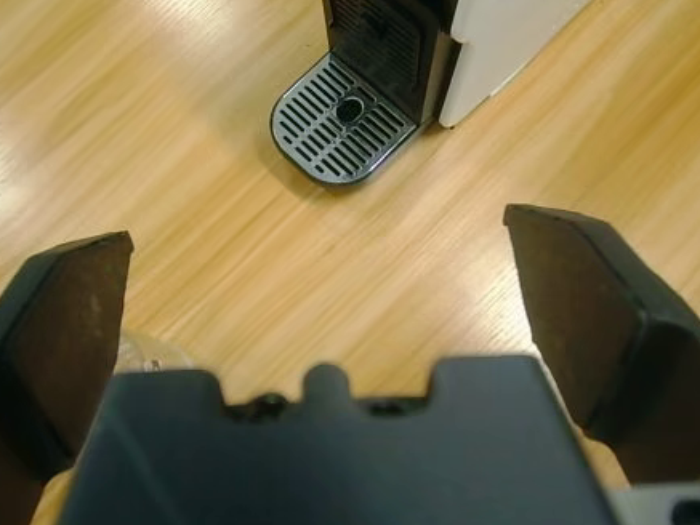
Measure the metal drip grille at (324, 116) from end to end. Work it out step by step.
True span ≈ 8.1 cm
Opposite edges: (292, 88), (378, 164)
Span in the image = √((378 - 292)² + (164 - 88)²) = 115 px
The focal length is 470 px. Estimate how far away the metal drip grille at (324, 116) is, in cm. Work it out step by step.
Distance = focal length × true span / span in the image = 470 × 8.1 / 115 = 33.1 cm
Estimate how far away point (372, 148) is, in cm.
31.2
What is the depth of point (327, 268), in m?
0.32
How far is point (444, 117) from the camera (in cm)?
31.8
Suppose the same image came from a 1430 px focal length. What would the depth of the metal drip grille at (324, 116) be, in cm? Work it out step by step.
Distance = focal length × true span / span in the image = 1430 × 8.1 / 115 = 100.7 cm
